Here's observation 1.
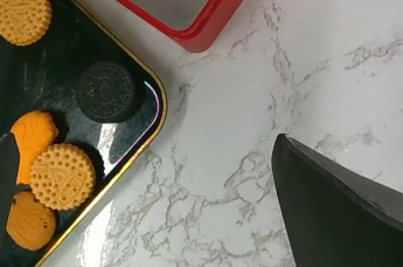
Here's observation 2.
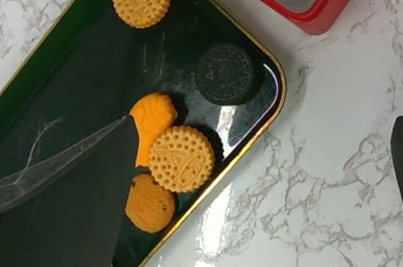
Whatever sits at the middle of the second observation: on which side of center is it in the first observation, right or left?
Left

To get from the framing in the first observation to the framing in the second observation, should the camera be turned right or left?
Left

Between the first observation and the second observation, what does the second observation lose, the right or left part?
Right

